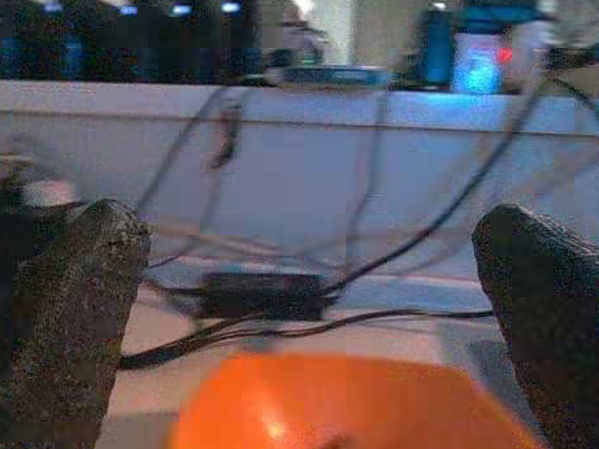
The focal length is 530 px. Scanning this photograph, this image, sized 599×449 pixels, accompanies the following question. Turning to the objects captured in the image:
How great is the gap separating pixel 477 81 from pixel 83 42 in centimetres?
46.4

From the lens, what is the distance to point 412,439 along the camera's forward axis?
1.103ft

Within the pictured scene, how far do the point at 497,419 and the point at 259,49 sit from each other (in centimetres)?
44.4

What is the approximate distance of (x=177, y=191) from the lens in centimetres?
59.3

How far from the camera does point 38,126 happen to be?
1.980 feet

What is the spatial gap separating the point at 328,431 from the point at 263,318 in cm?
21.1

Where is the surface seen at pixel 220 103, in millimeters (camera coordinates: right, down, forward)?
(-84, -128, 548)

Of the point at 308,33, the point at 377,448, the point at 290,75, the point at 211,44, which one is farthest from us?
the point at 308,33

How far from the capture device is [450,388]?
34.1 centimetres

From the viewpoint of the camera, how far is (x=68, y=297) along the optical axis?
68 millimetres

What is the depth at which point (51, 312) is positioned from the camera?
0.07m

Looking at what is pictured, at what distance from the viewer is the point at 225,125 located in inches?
22.23

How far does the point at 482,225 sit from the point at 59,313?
0.248ft

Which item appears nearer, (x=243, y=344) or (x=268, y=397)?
(x=268, y=397)

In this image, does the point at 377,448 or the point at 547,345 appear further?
the point at 377,448

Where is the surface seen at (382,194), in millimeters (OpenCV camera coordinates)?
(86, -32, 558)

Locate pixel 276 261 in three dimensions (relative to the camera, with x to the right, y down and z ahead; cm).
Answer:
(-2.7, 4.2, 59.3)

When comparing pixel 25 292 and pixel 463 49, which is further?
pixel 463 49

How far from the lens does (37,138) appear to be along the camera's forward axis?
608 mm

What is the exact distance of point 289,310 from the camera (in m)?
0.55

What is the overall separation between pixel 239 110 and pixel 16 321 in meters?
0.49

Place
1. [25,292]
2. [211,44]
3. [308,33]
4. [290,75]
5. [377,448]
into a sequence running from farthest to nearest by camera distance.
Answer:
[308,33] → [211,44] → [290,75] → [377,448] → [25,292]

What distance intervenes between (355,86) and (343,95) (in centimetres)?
3.2
